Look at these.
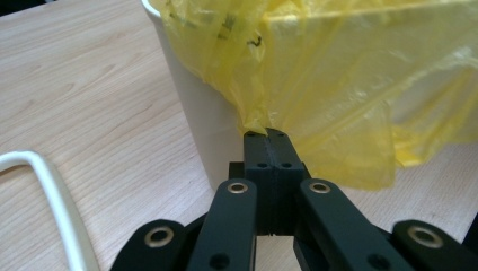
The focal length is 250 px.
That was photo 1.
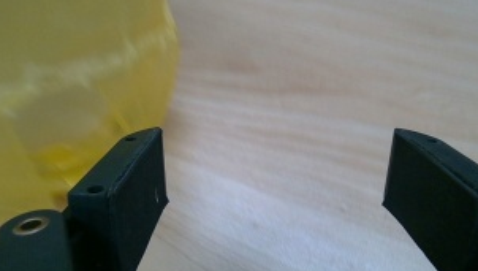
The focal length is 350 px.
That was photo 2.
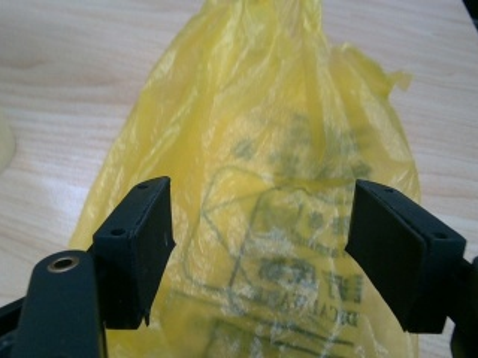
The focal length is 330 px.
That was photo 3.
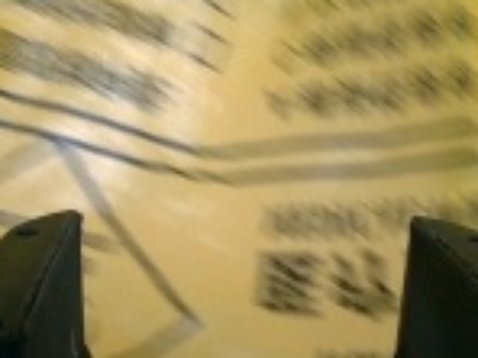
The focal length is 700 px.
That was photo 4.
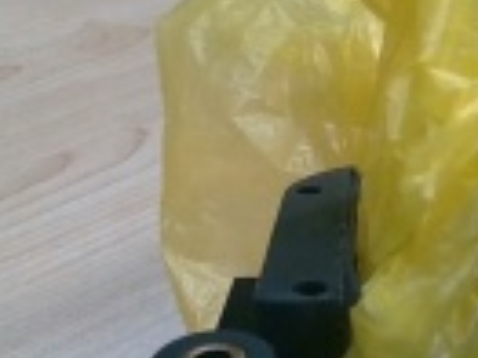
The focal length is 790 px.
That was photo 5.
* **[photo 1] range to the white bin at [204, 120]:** 5.0 in
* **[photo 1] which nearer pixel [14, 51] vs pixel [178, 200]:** Pixel [178, 200]
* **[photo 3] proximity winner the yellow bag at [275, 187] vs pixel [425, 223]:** Pixel [425, 223]
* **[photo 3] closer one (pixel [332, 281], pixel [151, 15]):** Pixel [332, 281]
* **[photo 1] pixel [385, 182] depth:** 7.5 in
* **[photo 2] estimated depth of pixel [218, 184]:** 6.4 in
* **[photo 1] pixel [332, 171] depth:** 6.6 in
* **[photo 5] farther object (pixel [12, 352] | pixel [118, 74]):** Pixel [118, 74]
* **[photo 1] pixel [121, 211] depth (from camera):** 7.3 in
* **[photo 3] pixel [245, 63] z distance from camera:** 7.5 in
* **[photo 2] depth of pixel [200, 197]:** 6.2 in
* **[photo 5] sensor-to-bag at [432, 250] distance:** 3.5 in
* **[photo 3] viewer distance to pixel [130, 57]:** 8.8 in
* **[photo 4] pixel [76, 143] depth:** 8.7 in
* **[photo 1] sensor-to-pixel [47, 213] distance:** 7.3 in
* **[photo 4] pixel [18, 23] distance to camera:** 8.3 in
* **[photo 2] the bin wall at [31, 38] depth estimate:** 4.3 in
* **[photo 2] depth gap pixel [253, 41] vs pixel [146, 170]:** 5.8 in
